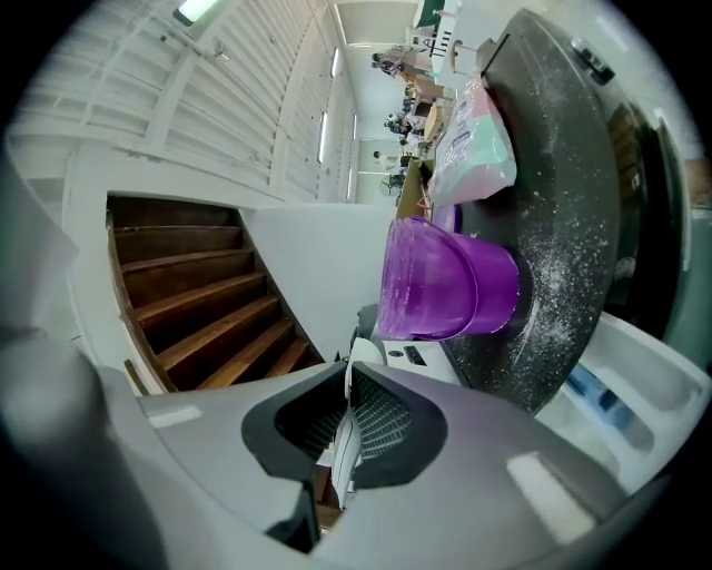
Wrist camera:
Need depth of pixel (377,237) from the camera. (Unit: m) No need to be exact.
1.53 m
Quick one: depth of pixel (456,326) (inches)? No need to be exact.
7 in
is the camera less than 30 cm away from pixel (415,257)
yep
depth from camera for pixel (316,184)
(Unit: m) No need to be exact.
3.55 m
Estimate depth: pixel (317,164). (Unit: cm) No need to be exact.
336 cm
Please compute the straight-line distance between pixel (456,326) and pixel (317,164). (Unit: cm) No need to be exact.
427 cm
